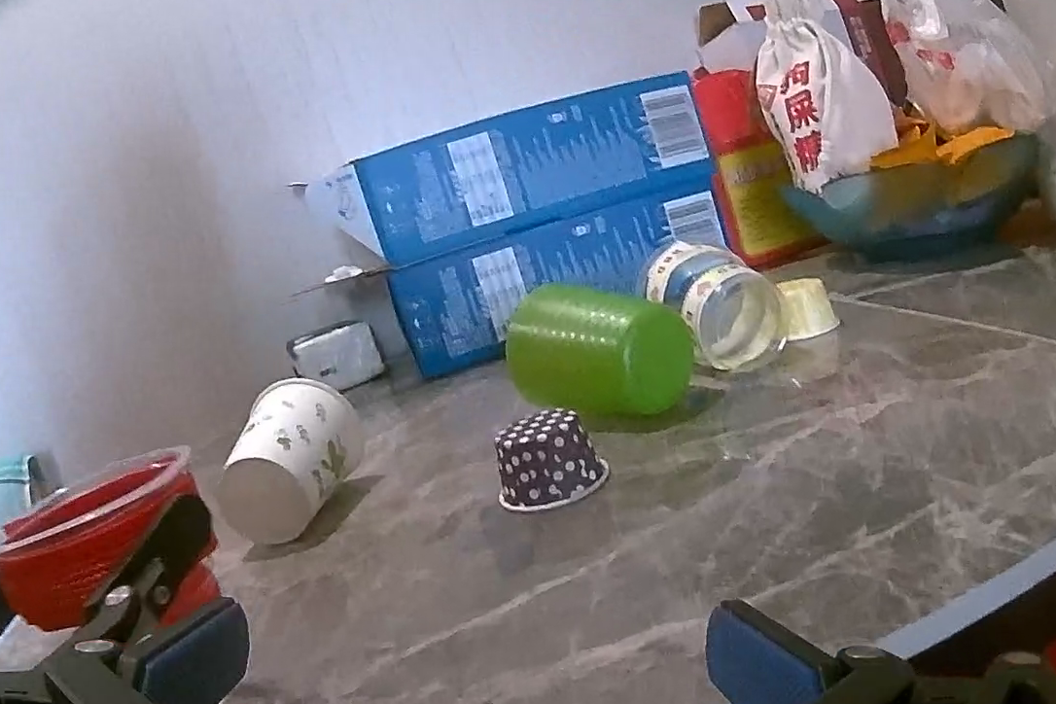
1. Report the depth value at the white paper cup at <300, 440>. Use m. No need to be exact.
I'd say 0.34 m.
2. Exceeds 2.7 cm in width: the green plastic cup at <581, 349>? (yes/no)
yes
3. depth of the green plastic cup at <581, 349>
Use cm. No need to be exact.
The camera is 33 cm from the green plastic cup at <581, 349>.
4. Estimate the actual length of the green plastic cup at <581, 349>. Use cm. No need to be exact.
I'd say 11 cm.
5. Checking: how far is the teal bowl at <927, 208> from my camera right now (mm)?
I'd estimate 378 mm.
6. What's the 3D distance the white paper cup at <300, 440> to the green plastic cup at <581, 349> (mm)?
It comes to 162 mm.
